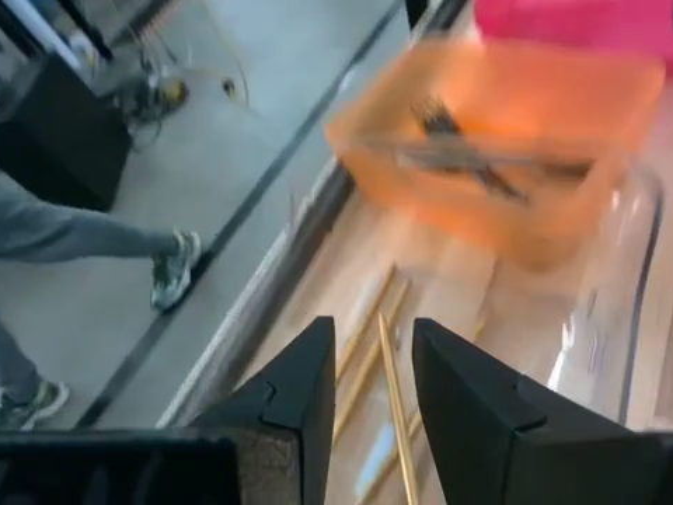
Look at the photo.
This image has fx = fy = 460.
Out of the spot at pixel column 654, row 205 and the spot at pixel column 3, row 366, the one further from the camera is the spot at pixel column 3, row 366.
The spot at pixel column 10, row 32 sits 2.60 metres from the camera.
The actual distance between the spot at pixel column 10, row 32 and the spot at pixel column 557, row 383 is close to 3.37 metres.
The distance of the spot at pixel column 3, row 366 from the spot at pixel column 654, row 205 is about 1.74 metres.
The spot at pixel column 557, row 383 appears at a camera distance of 0.24 metres.
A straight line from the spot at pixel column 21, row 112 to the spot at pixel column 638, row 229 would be 2.16 metres long.
